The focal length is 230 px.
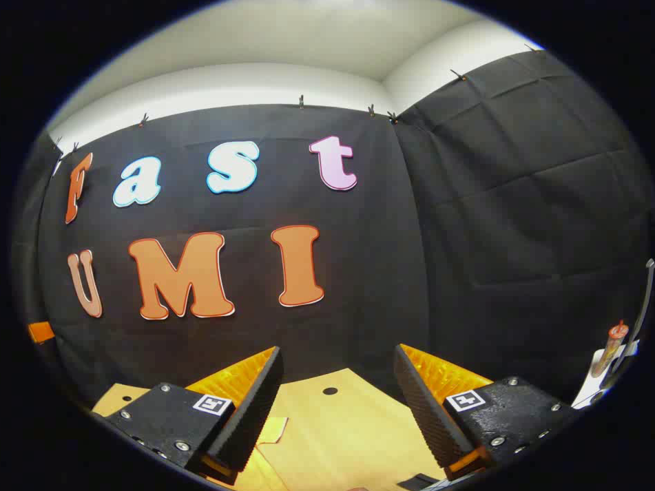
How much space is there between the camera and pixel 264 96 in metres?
0.741

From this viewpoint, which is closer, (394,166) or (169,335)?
(169,335)

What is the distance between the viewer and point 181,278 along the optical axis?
0.579 meters

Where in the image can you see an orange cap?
[619, 331]

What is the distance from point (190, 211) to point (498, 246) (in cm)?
101.3

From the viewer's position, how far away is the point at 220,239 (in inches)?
25.19

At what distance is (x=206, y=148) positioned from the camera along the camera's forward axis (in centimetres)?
63.7

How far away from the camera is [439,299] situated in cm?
73.3

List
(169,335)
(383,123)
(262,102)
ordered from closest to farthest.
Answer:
(169,335), (262,102), (383,123)

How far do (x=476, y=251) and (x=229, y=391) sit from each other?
78.3 cm

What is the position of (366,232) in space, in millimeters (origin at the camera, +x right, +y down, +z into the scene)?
(147, -57, 824)

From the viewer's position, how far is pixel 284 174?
0.738m

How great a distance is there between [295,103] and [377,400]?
1.326 metres

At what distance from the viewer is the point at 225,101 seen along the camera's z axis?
67.0 cm

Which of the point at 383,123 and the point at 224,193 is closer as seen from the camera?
the point at 224,193

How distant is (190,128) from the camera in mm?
610

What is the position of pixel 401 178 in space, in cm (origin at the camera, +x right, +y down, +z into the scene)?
(31.0, -32.3, 83.9)

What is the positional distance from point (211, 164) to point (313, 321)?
725 mm
